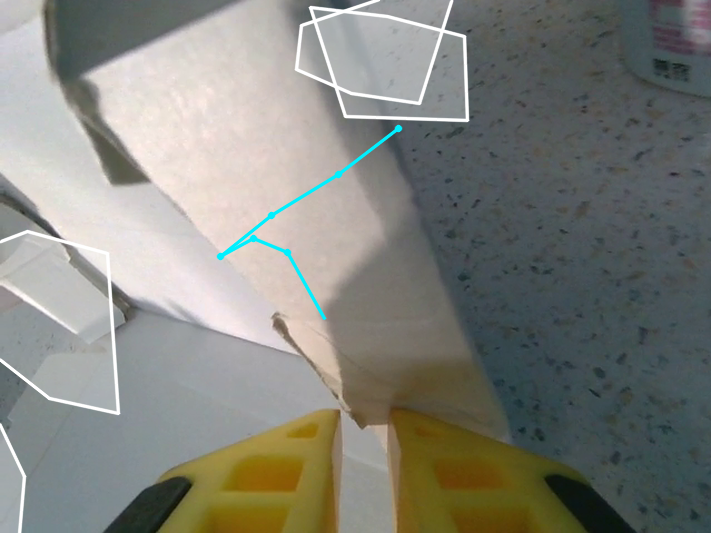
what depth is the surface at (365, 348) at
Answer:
approximately 7.8 cm
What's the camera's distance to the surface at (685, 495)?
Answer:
approximately 10.5 cm
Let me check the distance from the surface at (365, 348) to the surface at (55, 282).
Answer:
approximately 19.7 cm
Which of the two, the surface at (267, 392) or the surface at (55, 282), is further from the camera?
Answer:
the surface at (55, 282)
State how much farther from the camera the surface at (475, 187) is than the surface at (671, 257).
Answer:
approximately 3.8 cm
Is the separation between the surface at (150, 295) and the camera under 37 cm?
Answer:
yes
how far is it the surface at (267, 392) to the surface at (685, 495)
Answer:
approximately 13.7 cm
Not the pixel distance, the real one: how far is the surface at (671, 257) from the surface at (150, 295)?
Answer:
approximately 19.9 cm
